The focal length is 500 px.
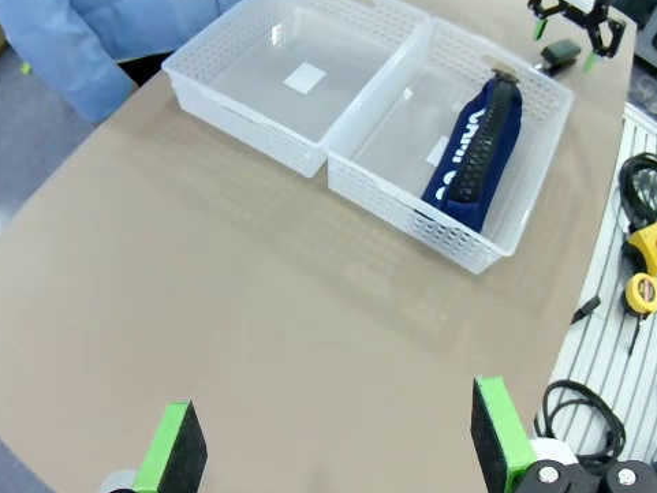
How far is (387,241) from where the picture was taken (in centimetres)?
53.1

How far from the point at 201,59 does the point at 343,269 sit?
1.009 feet

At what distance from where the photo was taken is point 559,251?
0.552 metres

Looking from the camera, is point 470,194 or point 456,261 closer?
point 470,194

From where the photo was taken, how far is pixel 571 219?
22.68 inches

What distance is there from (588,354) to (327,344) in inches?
16.55

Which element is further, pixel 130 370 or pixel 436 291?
pixel 436 291

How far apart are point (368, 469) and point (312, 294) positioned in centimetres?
17.9

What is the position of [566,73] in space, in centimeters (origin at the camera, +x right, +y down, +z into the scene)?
(38.7, -28.2, 70.9)

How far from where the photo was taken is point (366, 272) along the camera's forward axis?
0.511 meters

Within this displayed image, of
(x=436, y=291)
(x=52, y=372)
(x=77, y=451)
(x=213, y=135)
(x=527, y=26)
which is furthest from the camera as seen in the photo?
(x=527, y=26)

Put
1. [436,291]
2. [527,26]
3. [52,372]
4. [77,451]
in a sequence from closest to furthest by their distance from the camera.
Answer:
1. [77,451]
2. [52,372]
3. [436,291]
4. [527,26]

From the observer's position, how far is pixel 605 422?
596mm

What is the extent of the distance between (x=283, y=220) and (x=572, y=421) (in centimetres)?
47.0

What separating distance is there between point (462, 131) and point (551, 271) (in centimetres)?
19.9

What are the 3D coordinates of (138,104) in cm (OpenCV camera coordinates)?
(-23.9, -18.2, 58.1)

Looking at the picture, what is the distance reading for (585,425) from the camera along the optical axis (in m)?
0.592

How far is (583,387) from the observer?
606mm

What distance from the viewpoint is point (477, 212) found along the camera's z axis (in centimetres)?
51.5

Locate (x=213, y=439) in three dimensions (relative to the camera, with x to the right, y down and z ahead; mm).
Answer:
(-103, 175, 419)

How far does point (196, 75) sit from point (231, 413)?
0.394 m

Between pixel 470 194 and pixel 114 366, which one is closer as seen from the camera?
pixel 114 366

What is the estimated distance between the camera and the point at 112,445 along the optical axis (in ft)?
1.319
